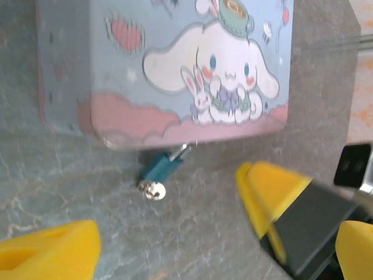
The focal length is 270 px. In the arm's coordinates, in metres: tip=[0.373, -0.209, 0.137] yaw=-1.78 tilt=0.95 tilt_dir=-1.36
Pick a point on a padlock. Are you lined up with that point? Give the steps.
Padlock: at (162, 168)
Where the gripper would land, going straight down: (68, 176)
Gap right in the picture ≈ 0.056 m
Gap up in the picture ≈ -0.002 m
Picture right, in the arm's axes = (cos(yaw), sin(yaw)) = (cos(-1.78), sin(-1.78)) = (-0.208, -0.978)
Picture up, in the arm's axes = (-sin(yaw), cos(yaw)) = (0.978, -0.208)
Move = gap right × picture right + gap up × picture up = 0.056 × (-0.208, -0.978) + (-0.002) × (0.978, -0.208) = (-0.014, -0.054) m
Target = tip + move = (0.373, -0.209) + (-0.014, -0.054) = (0.359, -0.263) m
Distance to move = √((-0.014)² + (-0.054)²) = 0.056 m
Lined up (within 0.02 m)? 0.056 ≥ 0.02, so no
